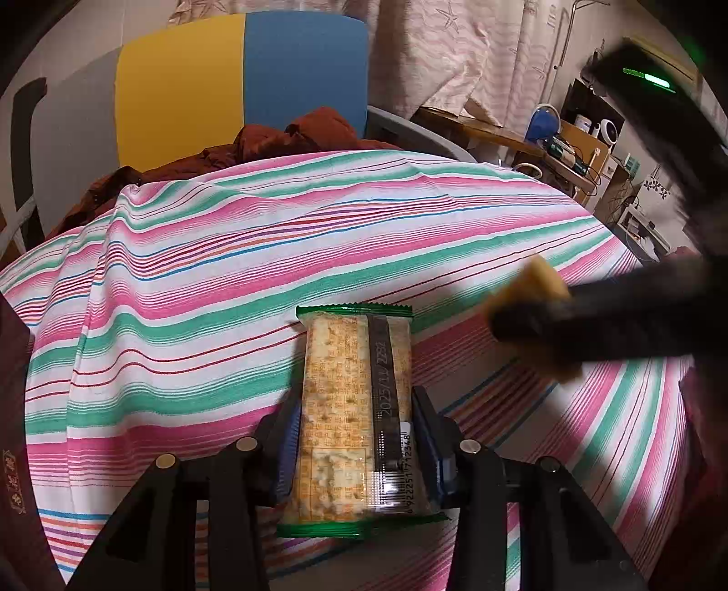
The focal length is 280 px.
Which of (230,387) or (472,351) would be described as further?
(472,351)

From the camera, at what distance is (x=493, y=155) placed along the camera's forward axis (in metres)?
0.763

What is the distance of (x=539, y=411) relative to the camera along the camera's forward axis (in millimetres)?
128

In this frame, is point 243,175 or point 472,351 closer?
point 472,351

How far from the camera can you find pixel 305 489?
0.257 feet

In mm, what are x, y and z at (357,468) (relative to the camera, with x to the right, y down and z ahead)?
(0, 50, 84)

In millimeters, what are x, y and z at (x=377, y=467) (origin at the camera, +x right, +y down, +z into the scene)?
(7, 50, 85)

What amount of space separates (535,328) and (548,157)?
1.596 metres

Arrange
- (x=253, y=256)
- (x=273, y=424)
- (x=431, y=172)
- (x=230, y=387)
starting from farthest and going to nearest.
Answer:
(x=431, y=172) > (x=253, y=256) > (x=230, y=387) > (x=273, y=424)

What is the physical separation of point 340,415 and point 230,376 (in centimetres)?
5.9

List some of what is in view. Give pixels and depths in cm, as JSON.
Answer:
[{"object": "cracker packet", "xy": [357, 409], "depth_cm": 10.0}]

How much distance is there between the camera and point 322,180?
25.4cm

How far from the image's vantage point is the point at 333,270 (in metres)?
0.177

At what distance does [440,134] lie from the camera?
692 millimetres

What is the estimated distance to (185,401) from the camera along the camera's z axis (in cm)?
10.7

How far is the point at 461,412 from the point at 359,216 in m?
0.169

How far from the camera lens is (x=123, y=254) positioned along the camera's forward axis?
140 millimetres

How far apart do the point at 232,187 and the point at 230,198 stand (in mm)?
27
